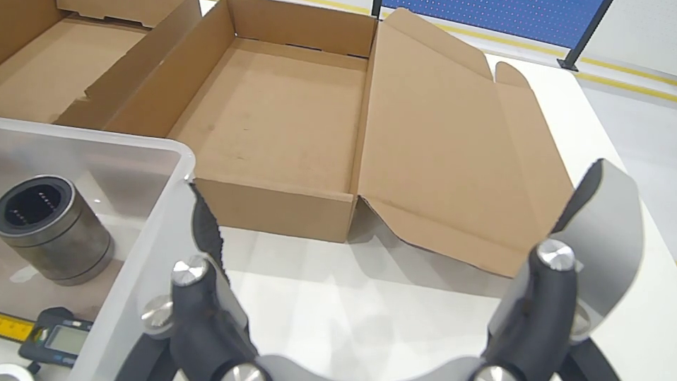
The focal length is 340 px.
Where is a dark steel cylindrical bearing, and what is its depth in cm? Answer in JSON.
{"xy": [42, 216], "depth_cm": 22.2}
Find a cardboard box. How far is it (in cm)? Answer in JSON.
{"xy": [302, 109], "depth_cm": 41.8}
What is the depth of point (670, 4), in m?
2.06
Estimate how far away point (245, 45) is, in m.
0.49
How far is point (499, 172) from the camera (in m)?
0.38
